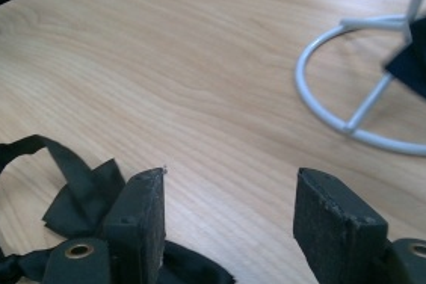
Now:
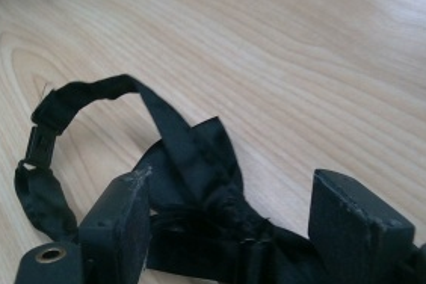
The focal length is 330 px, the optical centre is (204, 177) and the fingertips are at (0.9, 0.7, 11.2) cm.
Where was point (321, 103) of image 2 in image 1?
[201, 136]
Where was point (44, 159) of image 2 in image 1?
out of view
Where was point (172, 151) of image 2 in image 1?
[75, 191]
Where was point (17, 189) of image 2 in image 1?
out of view
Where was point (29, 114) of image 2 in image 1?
out of view
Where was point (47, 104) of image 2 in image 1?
out of view
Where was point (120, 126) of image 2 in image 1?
[43, 173]
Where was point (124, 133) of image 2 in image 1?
[47, 179]
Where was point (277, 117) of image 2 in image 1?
[167, 151]
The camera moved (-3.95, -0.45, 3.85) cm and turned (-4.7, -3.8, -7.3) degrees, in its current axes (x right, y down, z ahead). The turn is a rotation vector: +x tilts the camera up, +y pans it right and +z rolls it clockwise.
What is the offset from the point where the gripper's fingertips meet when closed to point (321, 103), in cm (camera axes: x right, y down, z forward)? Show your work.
Match in image 1: (201, 136)
Lens distortion: small
With the camera's turn undone = (201, 136) rotated by (4.7, 3.8, 7.3) degrees = (230, 109)
Parallax in x = 230 - 321 = -91 px
Pixels from centre = 230 - 204 = 26 px
Depth = (focal length · move right - pixels from centre · move ahead) / parallax = (330 · (-3.95) - 26 · 3.85) / (-91) = (-1303.5 - 100.1) / (-91) = -1403.6 / (-91) = 15.4 cm
Right of the camera = (x - centre x) · depth / focal length = (321 - 204) · 15.4 / 330 = 5.5 cm
Down from the camera = (y - centre y) · depth / focal length = (103 - 177) · 15.4 / 330 = -3.5 cm
Offset = (right, down, depth) - fingertips = (5.5, -3.5, 15.4) - (0.9, 0.7, 11.2) = (4.6, -4.2, 4.2) cm
Between the fingers? no
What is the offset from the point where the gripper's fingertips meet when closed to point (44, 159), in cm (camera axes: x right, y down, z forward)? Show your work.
Match in image 1: out of view, so can't triangulate
Depth by eye ≈ 14.3 cm
Right of the camera = (x - centre x) · depth / focal length = (44 - 204) · 14.3 / 330 = -6.9 cm
Down from the camera = (y - centre y) · depth / focal length = (159 - 177) · 14.3 / 330 = -0.8 cm
Offset = (right, down, depth) - fingertips = (-6.9, -0.8, 14.3) - (0.9, 0.7, 11.2) = (-7.8, -1.5, 3.1) cm
Between the fingers? no
